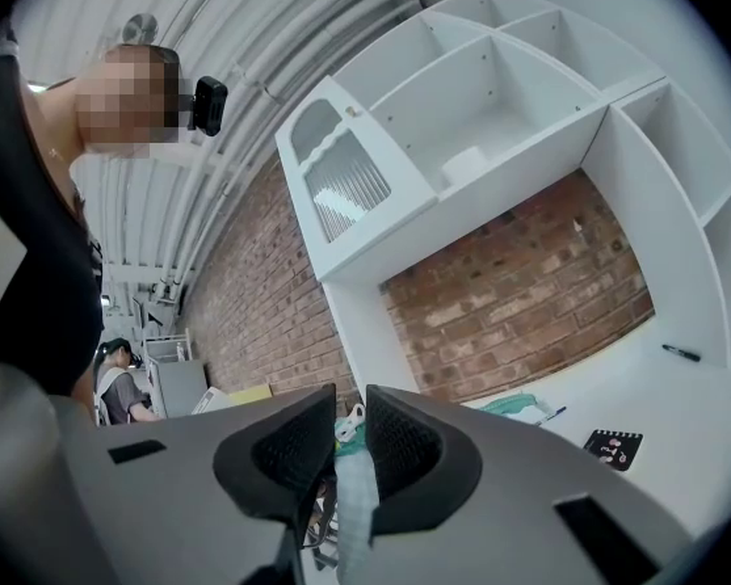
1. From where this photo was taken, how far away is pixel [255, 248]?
~1223 mm
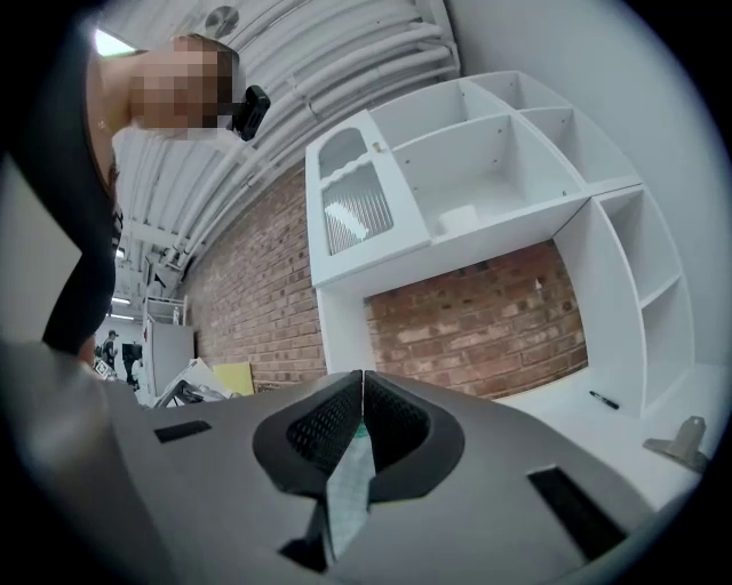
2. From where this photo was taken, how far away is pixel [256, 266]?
~1139 mm
